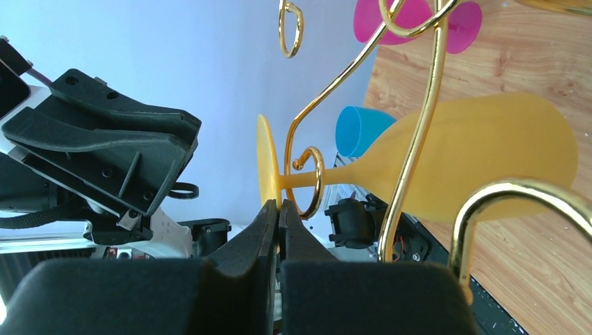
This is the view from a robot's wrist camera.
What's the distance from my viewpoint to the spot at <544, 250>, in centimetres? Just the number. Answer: 34.6
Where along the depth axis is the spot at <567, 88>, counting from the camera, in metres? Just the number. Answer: 0.327
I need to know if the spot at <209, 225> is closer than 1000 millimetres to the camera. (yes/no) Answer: Yes.
